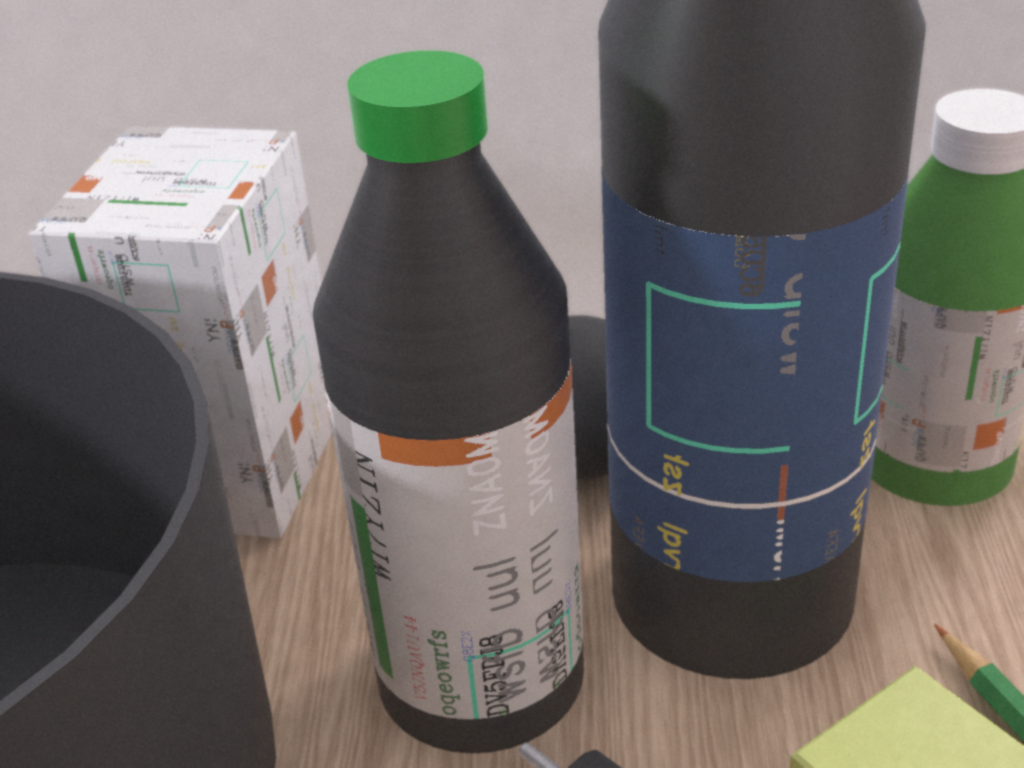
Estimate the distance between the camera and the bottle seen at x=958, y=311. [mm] 410
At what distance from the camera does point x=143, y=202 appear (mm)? 414
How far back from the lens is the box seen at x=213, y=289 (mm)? 403
